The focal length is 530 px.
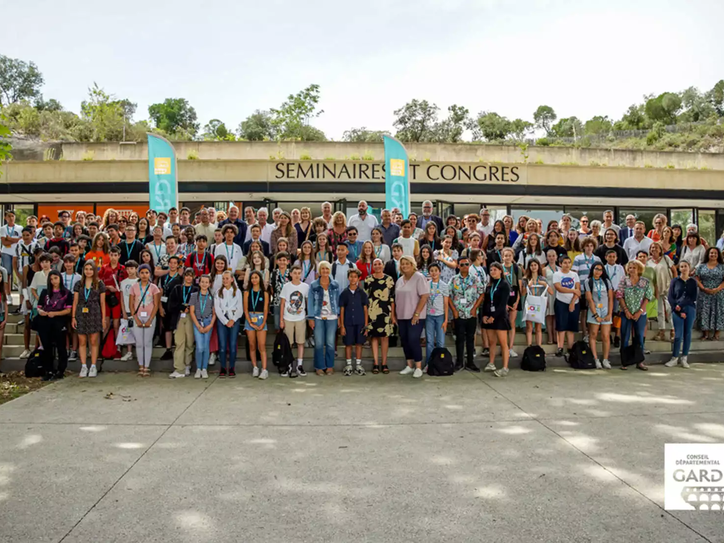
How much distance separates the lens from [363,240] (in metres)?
10.1

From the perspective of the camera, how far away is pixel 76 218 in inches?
400

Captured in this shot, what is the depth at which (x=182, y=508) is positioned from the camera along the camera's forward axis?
145 inches

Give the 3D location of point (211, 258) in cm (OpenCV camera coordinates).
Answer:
(-256, -22, 895)

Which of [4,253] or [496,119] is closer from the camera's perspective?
[4,253]

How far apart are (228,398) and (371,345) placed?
2.64 m

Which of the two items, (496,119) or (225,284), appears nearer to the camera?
(225,284)

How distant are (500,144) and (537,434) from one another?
54.2ft

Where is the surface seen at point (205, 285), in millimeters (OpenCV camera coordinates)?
(-2393, 218, 8047)

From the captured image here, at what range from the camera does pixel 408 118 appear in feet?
176

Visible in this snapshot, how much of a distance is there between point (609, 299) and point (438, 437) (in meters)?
4.94

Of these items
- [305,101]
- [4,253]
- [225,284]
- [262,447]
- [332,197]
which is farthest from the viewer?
[305,101]

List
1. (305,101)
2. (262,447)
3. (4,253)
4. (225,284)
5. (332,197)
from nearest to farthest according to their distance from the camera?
(262,447) < (225,284) < (4,253) < (332,197) < (305,101)

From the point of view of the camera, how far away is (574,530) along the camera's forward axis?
3359 millimetres

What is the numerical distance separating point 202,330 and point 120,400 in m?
1.61

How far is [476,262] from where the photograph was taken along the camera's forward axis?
852 cm

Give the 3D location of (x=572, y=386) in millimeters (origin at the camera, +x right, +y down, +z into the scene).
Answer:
(2910, 1596, 7320)

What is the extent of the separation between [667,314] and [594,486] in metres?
6.90

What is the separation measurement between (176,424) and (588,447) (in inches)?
164

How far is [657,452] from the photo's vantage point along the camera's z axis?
472 centimetres

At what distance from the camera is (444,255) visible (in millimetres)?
8720

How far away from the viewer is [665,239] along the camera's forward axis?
998 centimetres

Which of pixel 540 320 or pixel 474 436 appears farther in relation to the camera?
pixel 540 320
